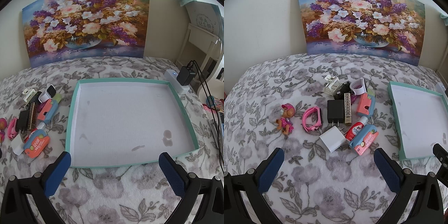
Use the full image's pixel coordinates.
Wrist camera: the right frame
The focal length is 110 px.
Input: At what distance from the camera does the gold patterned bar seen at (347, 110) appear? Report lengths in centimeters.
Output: 25.2
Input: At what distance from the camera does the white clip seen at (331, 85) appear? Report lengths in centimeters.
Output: 29.3
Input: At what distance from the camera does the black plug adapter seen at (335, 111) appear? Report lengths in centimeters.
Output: 24.8
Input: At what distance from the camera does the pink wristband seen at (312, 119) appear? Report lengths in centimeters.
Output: 27.0
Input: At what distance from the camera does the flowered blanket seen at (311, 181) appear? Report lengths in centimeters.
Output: 18.6
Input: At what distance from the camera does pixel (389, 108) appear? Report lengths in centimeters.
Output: 27.9
